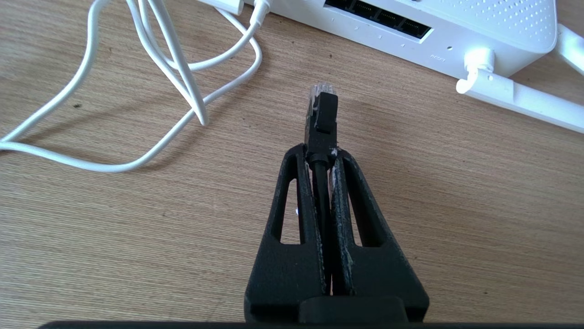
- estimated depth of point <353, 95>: 15.1 cm
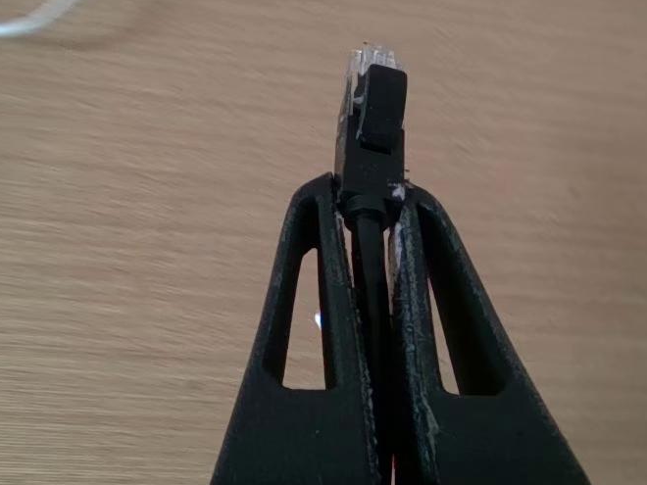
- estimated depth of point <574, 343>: 18.8 cm
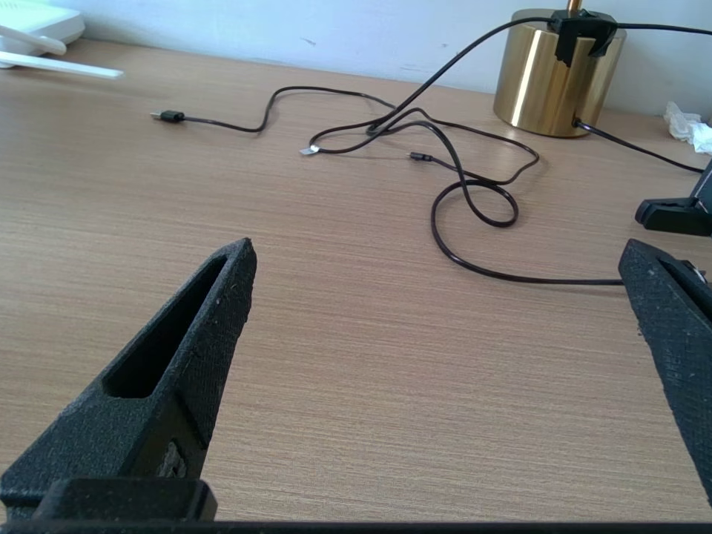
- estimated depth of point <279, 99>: 52.8 cm
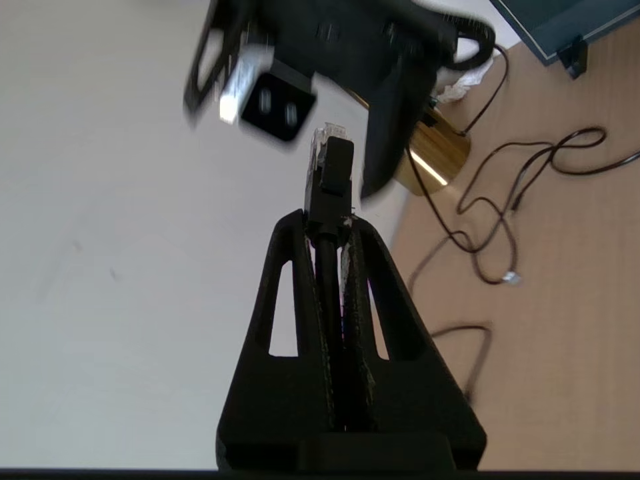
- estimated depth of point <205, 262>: 51.2 cm
